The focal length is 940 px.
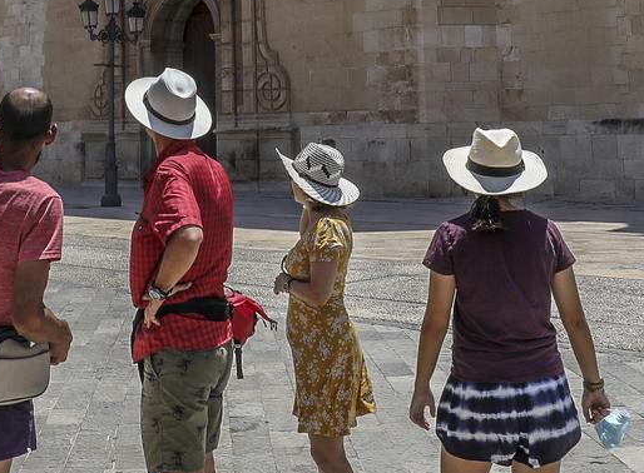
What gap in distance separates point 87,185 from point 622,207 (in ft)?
39.9

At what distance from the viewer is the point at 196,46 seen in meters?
22.2

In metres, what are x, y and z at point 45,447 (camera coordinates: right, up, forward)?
(-1.40, -1.07, 4.62)

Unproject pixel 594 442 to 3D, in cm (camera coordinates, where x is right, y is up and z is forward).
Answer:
(133, -103, 496)

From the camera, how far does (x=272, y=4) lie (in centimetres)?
1990

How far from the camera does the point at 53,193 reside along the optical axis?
94.3 inches

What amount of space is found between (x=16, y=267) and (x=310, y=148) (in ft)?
4.23

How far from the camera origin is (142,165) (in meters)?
22.9

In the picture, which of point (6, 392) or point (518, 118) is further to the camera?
point (518, 118)

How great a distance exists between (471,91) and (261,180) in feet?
15.1

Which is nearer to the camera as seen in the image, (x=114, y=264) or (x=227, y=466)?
(x=227, y=466)

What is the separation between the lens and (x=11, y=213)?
2.29m

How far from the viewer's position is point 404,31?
715 inches

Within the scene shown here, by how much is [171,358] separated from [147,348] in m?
0.08

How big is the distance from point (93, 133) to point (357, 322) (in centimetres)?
1598

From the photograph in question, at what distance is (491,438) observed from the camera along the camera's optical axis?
2.67m

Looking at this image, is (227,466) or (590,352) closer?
(590,352)

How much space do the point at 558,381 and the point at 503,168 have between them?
0.61 meters

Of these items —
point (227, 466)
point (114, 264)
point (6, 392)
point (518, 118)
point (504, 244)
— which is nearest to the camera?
point (6, 392)

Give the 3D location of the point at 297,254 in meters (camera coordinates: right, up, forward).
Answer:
(-0.09, -0.06, 3.31)

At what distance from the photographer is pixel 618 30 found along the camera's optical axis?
55.9 ft

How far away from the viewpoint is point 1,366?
88.1 inches

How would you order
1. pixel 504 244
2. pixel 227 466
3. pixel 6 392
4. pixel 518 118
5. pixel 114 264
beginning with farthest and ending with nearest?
pixel 518 118 → pixel 114 264 → pixel 227 466 → pixel 504 244 → pixel 6 392
